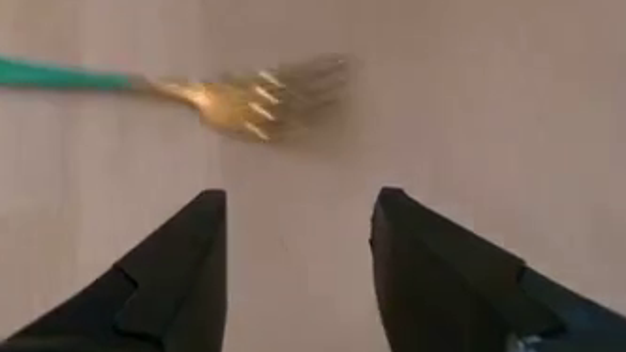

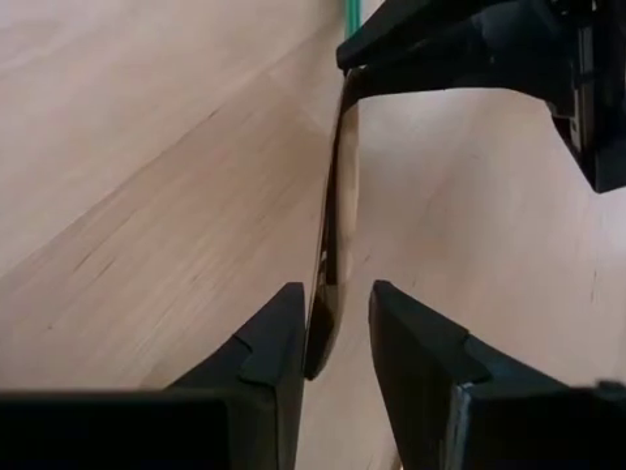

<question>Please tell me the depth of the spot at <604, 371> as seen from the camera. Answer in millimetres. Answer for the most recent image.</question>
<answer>I'd say 227mm.</answer>
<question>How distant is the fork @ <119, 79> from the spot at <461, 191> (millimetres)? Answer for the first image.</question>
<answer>About 116mm apart.</answer>
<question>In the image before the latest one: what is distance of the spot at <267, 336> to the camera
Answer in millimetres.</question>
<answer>I'd say 162mm.</answer>
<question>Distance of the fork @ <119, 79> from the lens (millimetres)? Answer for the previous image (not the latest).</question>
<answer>I'd estimate 201mm.</answer>
